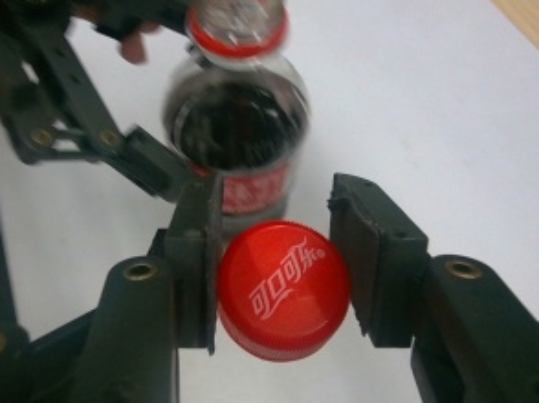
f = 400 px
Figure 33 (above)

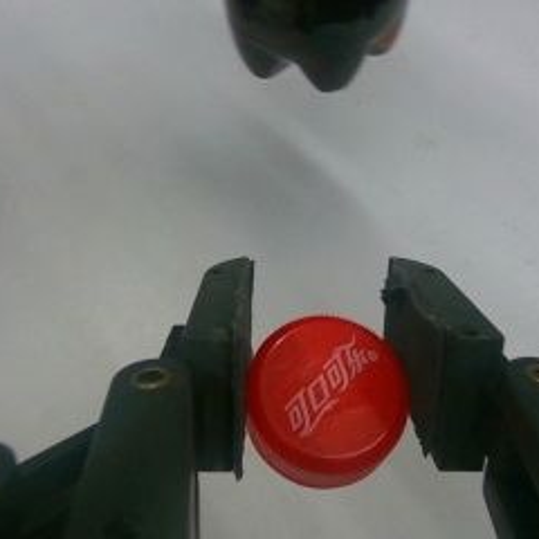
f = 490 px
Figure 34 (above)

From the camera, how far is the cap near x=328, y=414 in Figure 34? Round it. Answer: approx. 8 cm
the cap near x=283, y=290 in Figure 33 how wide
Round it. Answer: approx. 3 cm
